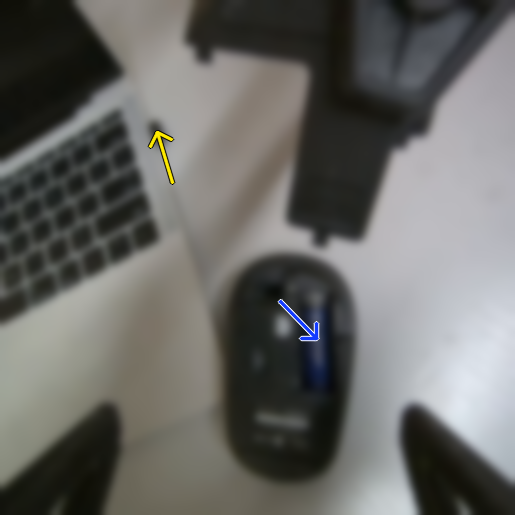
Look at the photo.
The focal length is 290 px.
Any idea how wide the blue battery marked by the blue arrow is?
1.5 centimetres
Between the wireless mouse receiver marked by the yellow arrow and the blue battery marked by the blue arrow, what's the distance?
16.4 centimetres
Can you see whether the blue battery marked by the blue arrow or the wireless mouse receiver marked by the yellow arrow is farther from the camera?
the wireless mouse receiver
